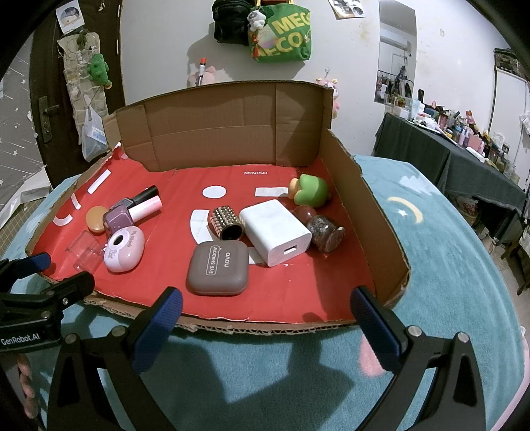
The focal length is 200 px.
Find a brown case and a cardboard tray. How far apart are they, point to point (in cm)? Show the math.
Brown case: pixel (217, 268), depth ≈ 15.2 cm
Cardboard tray: pixel (212, 133), depth ≈ 28.2 cm
Gap in the image plane ≈ 18.5 cm
Depth gap = 28.2 − 15.2 = 13.0 cm
Total distance = √(gap in the image plane² + depth gap²) = √(18.5² + 13.0²) = 22.6 cm
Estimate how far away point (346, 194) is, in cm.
19.0
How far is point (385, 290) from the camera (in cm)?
11.1
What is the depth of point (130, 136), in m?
0.274
